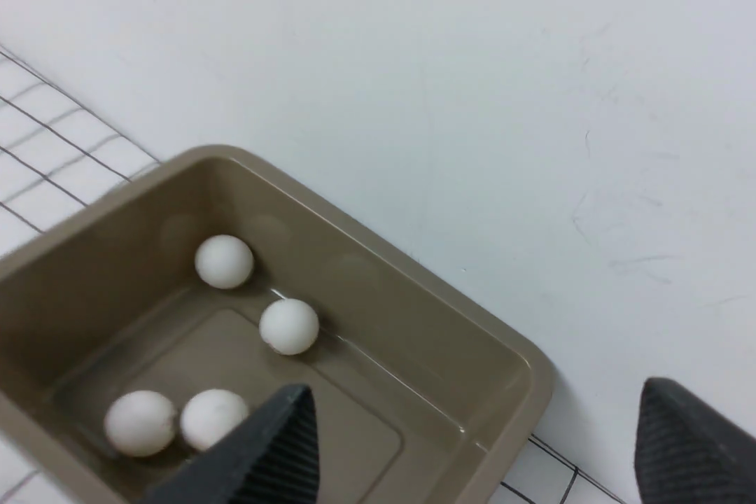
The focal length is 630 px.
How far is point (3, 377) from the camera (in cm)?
37.0
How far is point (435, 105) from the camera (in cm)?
34.0
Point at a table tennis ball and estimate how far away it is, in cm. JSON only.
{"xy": [225, 260], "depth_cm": 47.0}
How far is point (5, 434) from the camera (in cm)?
31.2
